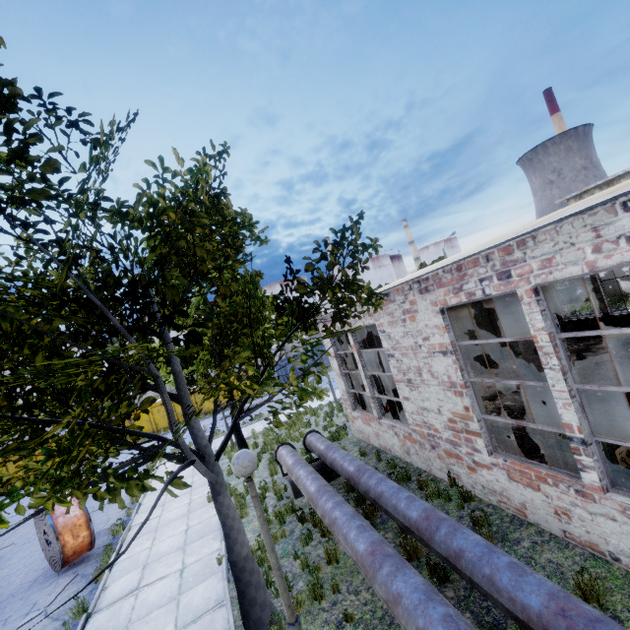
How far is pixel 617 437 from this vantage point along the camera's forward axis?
5008 mm

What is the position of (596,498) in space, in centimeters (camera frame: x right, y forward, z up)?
(414, 464, -270)

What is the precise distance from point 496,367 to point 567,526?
36.9 feet

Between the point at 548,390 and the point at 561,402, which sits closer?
the point at 561,402

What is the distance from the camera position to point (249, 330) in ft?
18.7

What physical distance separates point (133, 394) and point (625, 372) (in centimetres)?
1419

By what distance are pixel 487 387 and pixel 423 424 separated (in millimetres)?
6649

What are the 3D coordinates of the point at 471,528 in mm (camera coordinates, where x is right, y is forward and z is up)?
(3057, 6172, -4176)

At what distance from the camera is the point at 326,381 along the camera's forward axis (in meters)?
26.9

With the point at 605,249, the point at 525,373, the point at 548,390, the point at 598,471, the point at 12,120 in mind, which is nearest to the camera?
the point at 12,120

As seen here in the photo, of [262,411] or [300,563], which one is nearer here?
[300,563]

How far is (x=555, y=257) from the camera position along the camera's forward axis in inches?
167

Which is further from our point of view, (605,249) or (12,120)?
(605,249)

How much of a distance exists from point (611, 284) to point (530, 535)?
80.0 ft

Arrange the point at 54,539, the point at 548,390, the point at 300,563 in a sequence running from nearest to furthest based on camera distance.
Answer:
the point at 300,563 → the point at 548,390 → the point at 54,539

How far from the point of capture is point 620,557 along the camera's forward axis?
14.9 feet

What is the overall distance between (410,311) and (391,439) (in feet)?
15.8

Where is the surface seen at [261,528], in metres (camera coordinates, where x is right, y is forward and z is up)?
(-0.66, 3.87, -2.62)

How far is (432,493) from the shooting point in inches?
290

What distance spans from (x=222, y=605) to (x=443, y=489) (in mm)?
5208

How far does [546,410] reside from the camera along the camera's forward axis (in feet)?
27.0

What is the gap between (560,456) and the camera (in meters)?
7.29

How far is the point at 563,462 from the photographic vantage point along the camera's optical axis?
6996 mm
